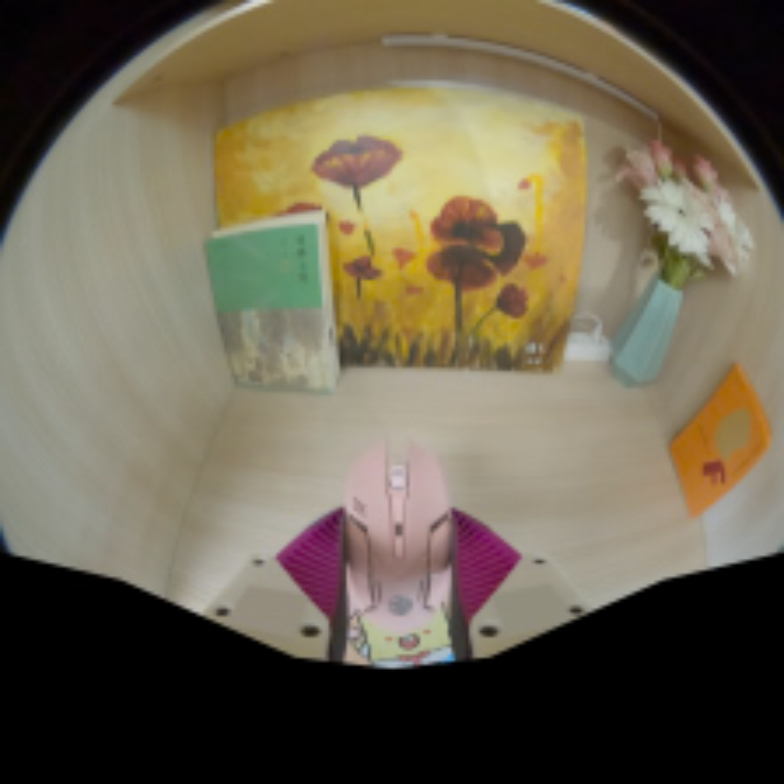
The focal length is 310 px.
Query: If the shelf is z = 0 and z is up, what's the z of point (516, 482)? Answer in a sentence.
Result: Point (516, 482) is 0 mm above the shelf.
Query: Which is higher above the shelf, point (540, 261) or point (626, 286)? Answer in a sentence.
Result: The one that's higher is point (540, 261).
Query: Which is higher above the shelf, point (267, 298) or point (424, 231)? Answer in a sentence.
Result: Of point (267, 298) and point (424, 231), point (424, 231) is higher.
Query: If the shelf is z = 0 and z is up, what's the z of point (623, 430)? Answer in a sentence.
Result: Measured up from the shelf, point (623, 430) is at 0 mm.
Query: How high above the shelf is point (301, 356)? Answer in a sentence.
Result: Relative to the shelf, the height of point (301, 356) is 57 mm.
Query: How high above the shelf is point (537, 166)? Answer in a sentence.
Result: Measured up from the shelf, point (537, 166) is at 300 mm.
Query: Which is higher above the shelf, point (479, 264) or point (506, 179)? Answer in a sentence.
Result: The one that's higher is point (506, 179).
